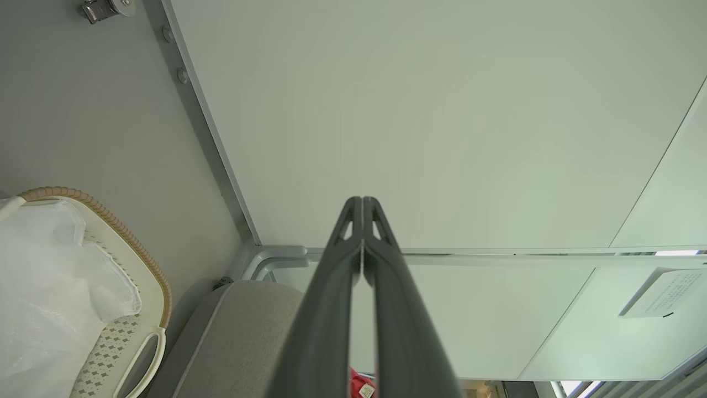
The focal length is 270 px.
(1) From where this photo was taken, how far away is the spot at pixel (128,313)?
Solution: 41.9 cm.
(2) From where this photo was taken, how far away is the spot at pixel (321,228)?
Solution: 84.9 cm.
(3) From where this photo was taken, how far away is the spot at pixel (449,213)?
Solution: 77.0 cm.
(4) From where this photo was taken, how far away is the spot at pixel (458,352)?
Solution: 114.6 cm.
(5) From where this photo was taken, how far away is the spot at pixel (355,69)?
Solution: 57.8 cm.
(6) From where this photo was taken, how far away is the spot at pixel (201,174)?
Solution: 73.2 cm.
